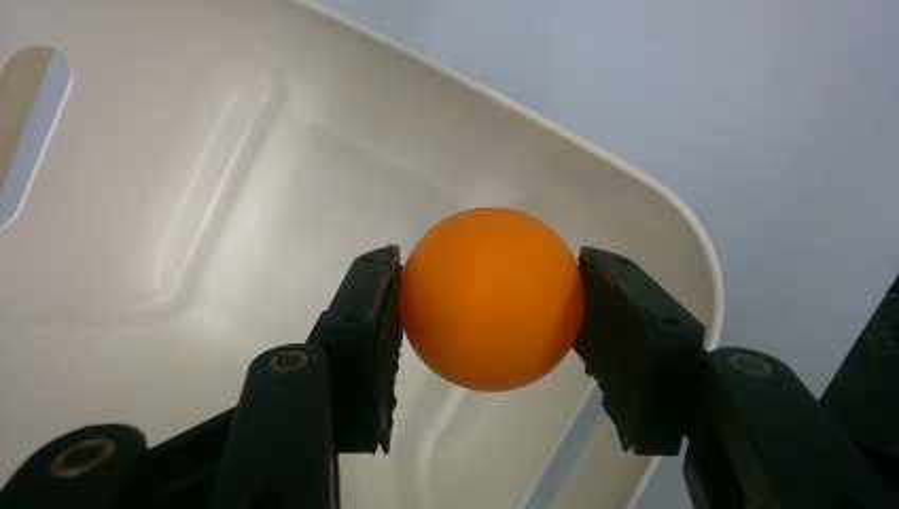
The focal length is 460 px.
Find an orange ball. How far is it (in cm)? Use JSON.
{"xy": [490, 295], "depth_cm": 7.6}
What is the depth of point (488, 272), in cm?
7.8
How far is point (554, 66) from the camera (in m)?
0.26
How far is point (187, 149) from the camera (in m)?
0.27
